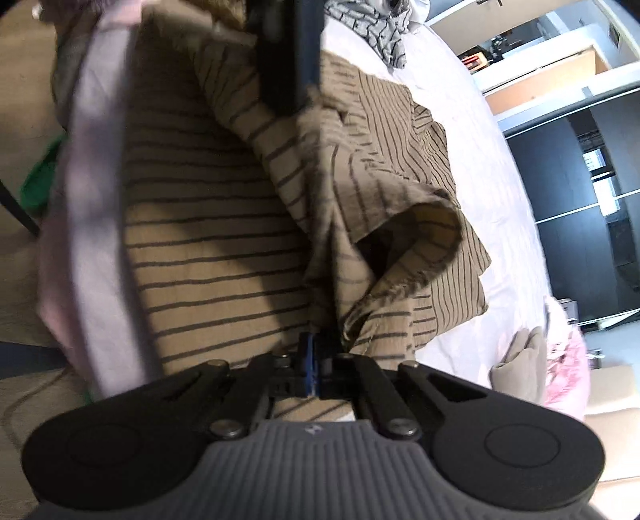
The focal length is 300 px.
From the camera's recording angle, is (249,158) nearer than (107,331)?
No

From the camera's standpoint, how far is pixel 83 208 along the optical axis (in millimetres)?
121

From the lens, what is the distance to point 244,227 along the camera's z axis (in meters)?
0.160

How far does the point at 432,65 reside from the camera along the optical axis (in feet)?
2.100

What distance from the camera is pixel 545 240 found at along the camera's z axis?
5.910 feet

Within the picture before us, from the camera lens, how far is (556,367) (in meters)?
0.710

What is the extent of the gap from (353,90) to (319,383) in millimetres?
289

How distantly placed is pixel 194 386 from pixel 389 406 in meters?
0.051

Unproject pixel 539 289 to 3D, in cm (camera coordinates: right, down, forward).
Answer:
(84.9, 7.3, 90.6)

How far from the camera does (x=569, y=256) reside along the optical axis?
1657 millimetres

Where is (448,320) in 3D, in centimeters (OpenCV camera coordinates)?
(13.0, 4.9, 27.3)

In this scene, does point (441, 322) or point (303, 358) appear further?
point (441, 322)

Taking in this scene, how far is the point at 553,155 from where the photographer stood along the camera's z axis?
1627 millimetres

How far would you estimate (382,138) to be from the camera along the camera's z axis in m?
0.289

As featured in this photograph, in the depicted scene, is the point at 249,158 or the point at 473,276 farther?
the point at 473,276

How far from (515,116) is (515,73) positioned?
1.366 m

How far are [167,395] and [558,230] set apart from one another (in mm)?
2521

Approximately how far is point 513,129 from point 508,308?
2113 millimetres

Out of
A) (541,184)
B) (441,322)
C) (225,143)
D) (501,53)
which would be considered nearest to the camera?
(225,143)

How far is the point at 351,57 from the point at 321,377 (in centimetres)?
40.1

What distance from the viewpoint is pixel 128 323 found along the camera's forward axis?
12.9 cm

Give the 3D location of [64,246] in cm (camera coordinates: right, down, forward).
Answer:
(-13.4, -1.3, 11.6)

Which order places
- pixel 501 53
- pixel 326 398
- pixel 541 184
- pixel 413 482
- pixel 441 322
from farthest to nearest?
pixel 501 53, pixel 541 184, pixel 441 322, pixel 326 398, pixel 413 482
